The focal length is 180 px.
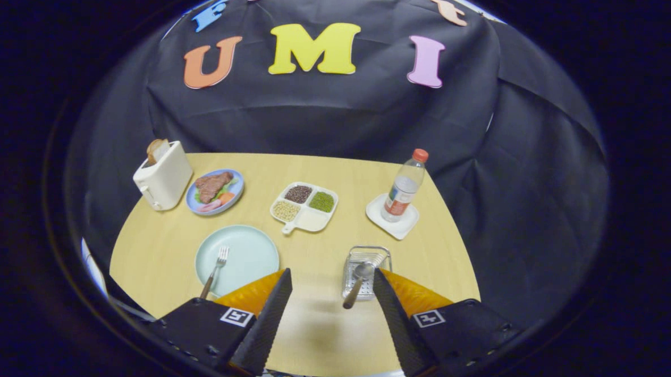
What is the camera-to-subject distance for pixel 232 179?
1.744ft

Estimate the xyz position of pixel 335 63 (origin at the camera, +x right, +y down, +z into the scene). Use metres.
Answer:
(-0.004, -0.525, 0.514)

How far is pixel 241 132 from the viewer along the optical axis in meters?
0.700

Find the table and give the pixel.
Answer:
(159, 252)

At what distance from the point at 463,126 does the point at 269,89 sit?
0.841 meters

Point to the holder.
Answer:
(369, 257)

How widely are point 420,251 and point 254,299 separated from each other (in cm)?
40.3

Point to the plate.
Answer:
[247, 254]

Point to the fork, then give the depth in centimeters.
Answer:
(216, 271), 29.8 centimeters

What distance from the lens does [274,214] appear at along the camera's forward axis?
1.462 ft

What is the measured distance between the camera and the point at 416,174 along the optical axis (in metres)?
0.350

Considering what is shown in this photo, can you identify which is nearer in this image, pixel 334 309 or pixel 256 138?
pixel 334 309

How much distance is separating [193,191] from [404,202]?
62.5cm

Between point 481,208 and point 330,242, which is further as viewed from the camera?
point 481,208

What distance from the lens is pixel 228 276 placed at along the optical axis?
0.298 metres

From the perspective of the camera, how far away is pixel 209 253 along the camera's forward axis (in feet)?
1.074

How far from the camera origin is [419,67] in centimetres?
49.3

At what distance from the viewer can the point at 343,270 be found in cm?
34.8

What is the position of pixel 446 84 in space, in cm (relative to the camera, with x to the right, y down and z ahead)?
(45.3, -49.9, 52.3)

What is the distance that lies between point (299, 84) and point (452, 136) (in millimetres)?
693

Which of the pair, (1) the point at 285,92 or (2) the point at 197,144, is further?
(2) the point at 197,144
